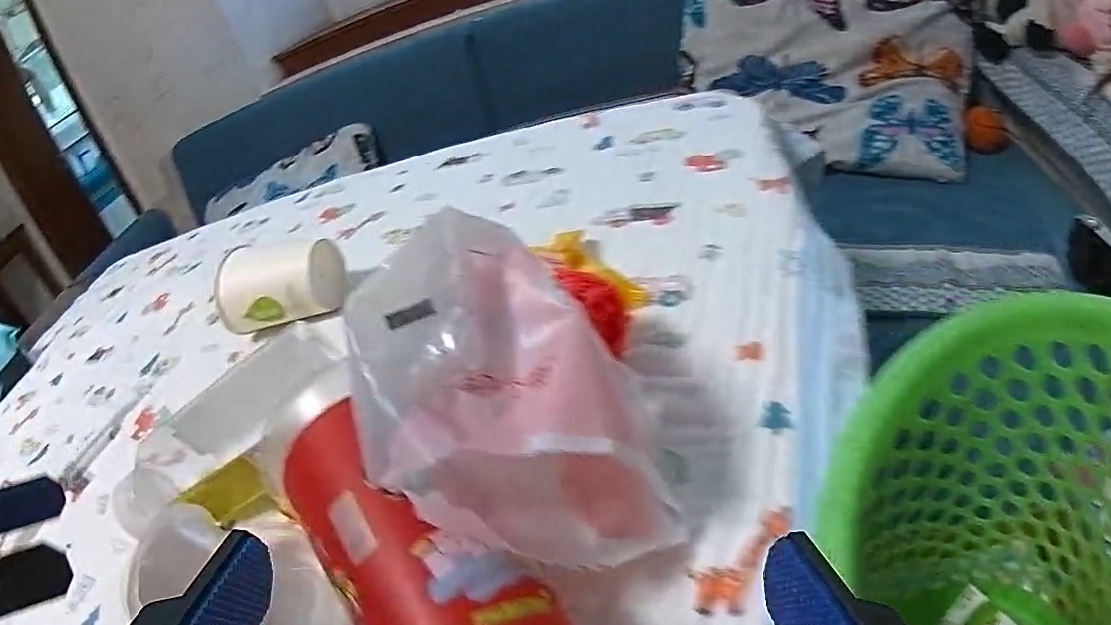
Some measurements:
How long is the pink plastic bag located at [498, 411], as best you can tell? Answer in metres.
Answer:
0.116
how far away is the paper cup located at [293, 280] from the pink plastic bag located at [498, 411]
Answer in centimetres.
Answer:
28.7
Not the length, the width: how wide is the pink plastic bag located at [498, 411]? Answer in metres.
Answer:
0.071
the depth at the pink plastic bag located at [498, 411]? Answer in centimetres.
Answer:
17.1
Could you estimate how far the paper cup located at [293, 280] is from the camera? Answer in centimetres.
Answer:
40.5
